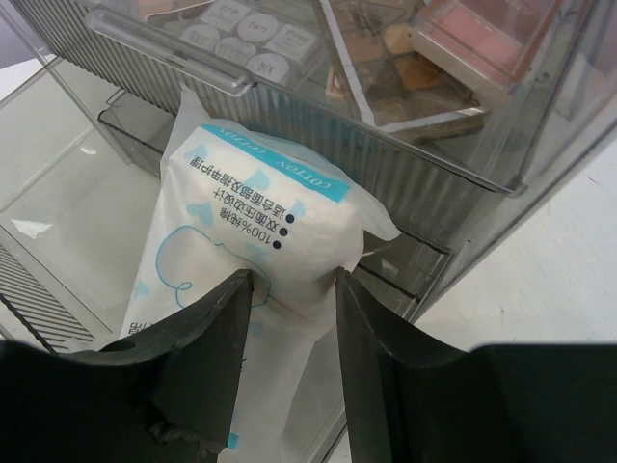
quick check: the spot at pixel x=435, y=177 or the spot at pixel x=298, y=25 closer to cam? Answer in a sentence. Between the spot at pixel x=435, y=177 and the spot at pixel x=298, y=25, the lens is nearest to the spot at pixel x=435, y=177.
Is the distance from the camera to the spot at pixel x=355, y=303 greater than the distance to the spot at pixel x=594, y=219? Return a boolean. False
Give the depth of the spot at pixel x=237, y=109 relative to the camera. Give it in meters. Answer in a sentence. The spot at pixel x=237, y=109 is at a depth of 0.14 m.
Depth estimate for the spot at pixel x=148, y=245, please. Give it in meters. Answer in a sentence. The spot at pixel x=148, y=245 is at a depth of 0.14 m.
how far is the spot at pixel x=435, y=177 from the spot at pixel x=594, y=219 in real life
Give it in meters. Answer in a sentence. The segment joining the spot at pixel x=594, y=219 and the spot at pixel x=435, y=177 has a length of 0.22 m.
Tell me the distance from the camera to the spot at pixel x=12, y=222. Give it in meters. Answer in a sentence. In camera coordinates, the spot at pixel x=12, y=222 has a depth of 0.29 m.
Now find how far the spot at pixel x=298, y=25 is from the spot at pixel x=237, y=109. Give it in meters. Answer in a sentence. The actual distance between the spot at pixel x=237, y=109 and the spot at pixel x=298, y=25 is close to 0.07 m.
